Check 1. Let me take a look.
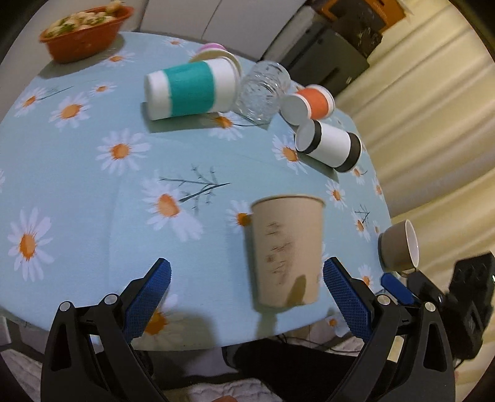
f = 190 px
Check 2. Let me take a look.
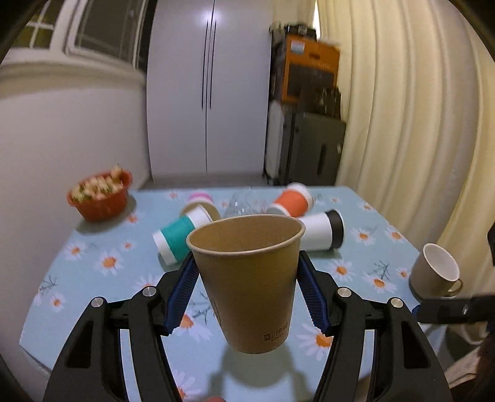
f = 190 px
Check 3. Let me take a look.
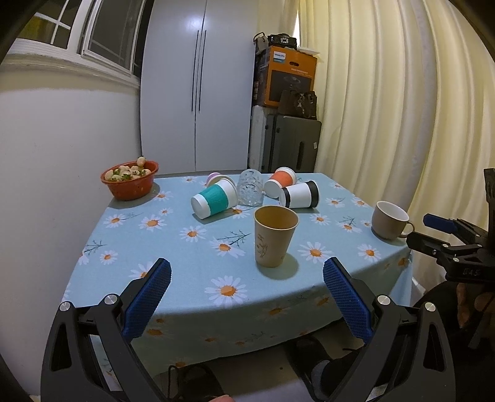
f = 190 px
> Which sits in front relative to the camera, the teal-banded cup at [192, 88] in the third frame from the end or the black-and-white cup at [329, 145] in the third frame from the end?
It looks like the teal-banded cup is nearer.
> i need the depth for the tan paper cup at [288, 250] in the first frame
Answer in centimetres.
Looks like 14 cm.
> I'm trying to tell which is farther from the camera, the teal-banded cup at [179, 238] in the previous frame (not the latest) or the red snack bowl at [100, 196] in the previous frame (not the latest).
The red snack bowl, it's more distant.
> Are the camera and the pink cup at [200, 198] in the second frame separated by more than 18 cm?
yes
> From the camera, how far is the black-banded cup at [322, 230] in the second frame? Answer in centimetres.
Roughly 29 cm from the viewpoint.
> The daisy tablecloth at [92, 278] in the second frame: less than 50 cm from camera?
yes
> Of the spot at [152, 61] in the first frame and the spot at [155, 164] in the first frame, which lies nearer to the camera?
It looks like the spot at [155, 164] in the first frame is nearer.
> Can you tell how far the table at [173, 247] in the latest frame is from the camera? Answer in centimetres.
I'd say 33 cm.
